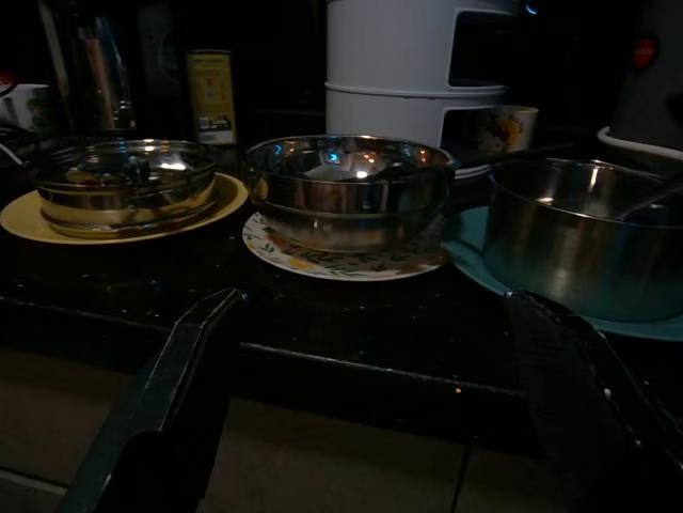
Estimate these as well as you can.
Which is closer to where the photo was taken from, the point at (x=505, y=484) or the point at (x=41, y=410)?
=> point at (x=505, y=484)
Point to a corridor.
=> No corridor in view
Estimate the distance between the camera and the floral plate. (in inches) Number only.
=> 13.3
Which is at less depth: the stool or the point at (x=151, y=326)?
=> Not found
